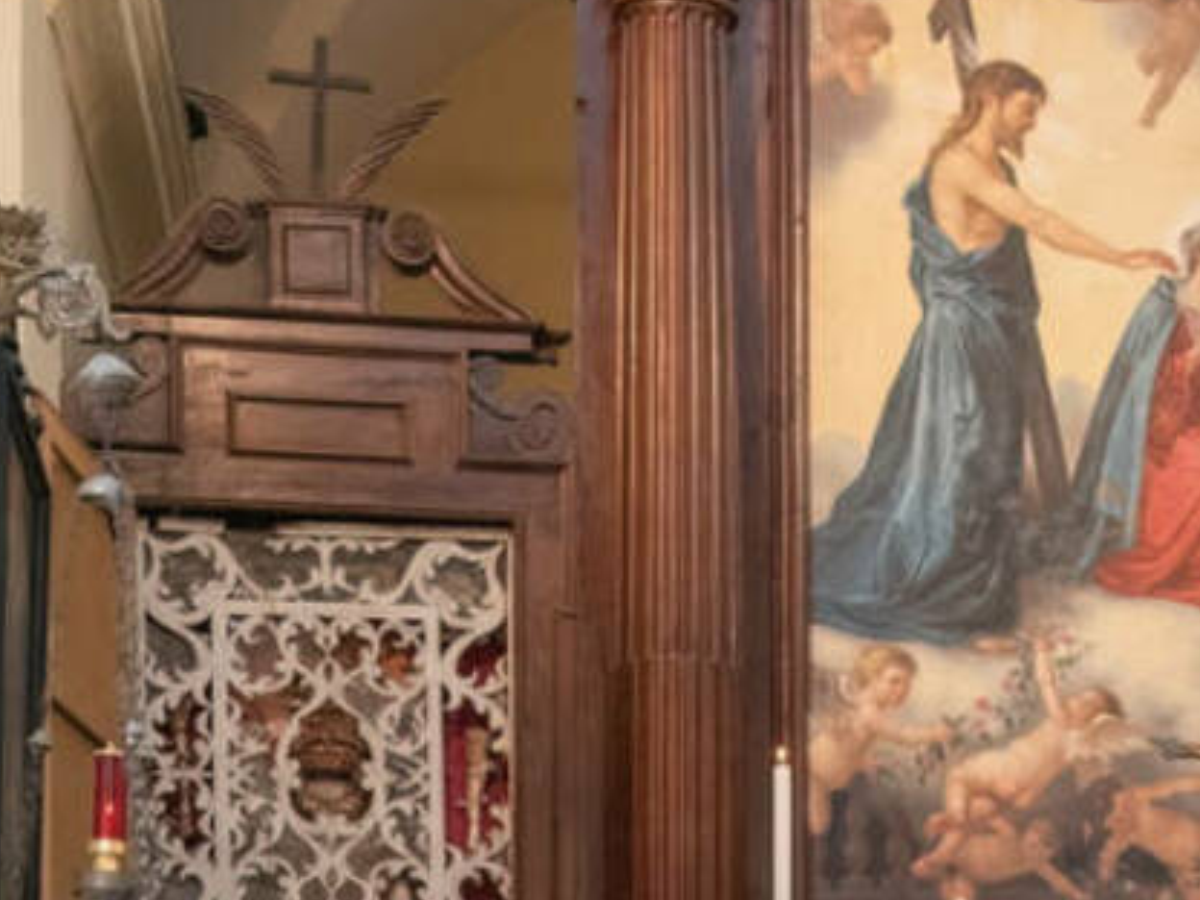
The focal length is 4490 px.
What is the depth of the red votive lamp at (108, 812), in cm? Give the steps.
Endpoints: (109, 745), (109, 863)
Real size ≈ 24.2 cm
Size in pixels = 863 - 745 = 118 px
Distance from the camera = focal length * real size / size in pixels = 4490 * 24.2 / 118 = 920.8 cm
